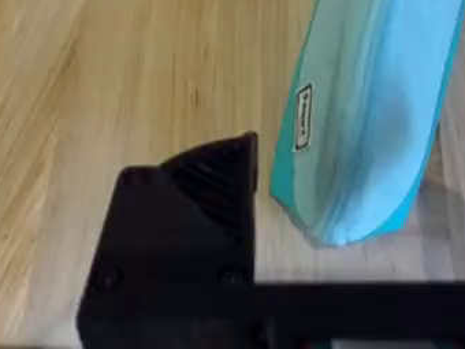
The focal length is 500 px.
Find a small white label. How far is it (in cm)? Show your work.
Pixel: (304, 95)
Opposite edges: (302, 150), (304, 87)
Size in the image = sqrt((304 - 302)**2 + (150 - 87)**2) = 63 px
Actual size ~ 3.2 cm
Depth = focal length * actual size / size in the image = 500 * 3.2 / 63 = 25.4 cm
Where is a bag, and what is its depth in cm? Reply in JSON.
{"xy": [374, 63], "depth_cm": 20.0}
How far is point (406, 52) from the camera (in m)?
0.221
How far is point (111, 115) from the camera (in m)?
0.305
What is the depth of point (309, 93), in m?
0.246
